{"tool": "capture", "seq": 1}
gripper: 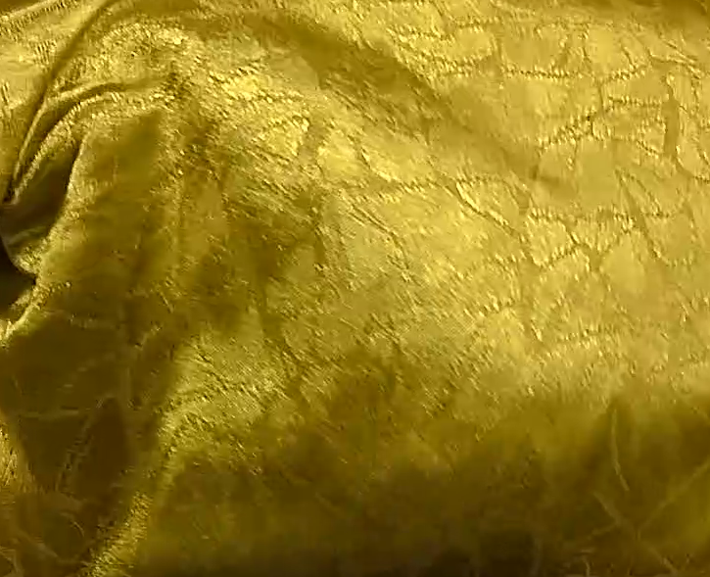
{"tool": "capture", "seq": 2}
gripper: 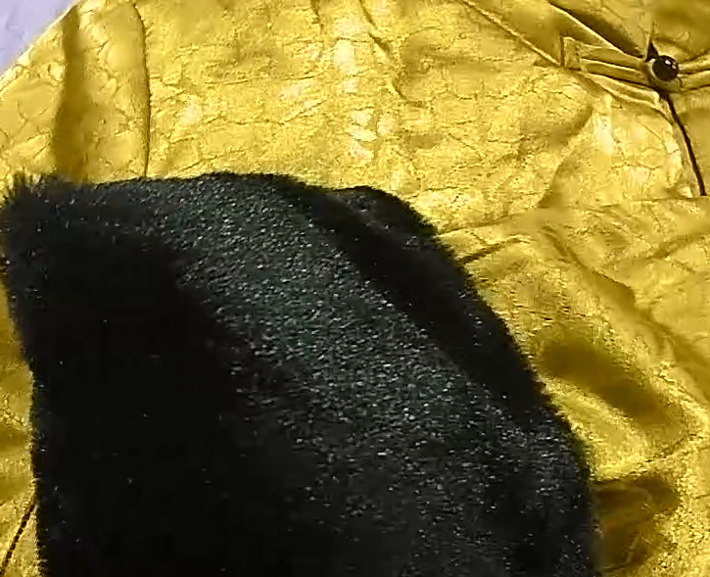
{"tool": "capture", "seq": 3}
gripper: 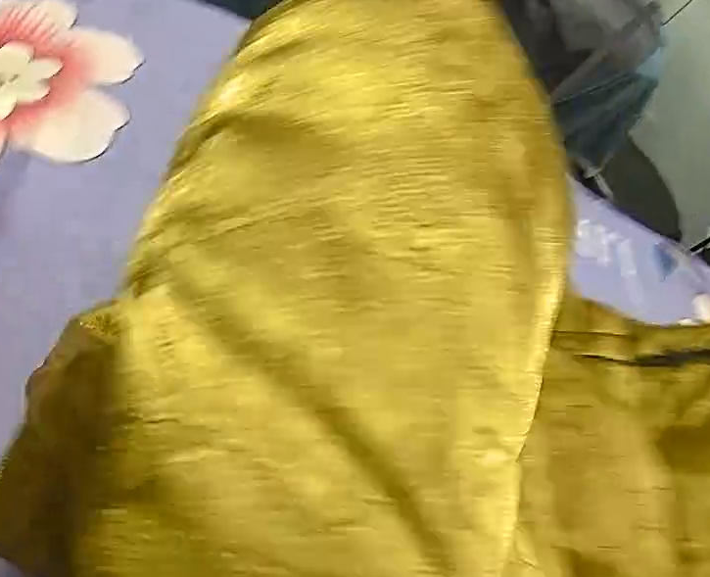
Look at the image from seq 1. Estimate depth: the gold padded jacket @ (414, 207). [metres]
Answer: 0.101 meters.
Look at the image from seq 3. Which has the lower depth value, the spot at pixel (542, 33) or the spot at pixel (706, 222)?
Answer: The spot at pixel (542, 33).
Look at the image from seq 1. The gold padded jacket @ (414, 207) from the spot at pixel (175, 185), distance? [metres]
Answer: 0.040 meters.
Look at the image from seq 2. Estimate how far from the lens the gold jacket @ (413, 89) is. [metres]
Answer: 0.177 meters.
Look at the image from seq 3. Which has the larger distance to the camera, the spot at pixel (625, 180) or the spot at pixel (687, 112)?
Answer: The spot at pixel (687, 112).
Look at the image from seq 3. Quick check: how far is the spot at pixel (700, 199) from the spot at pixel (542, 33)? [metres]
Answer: 0.941 meters.
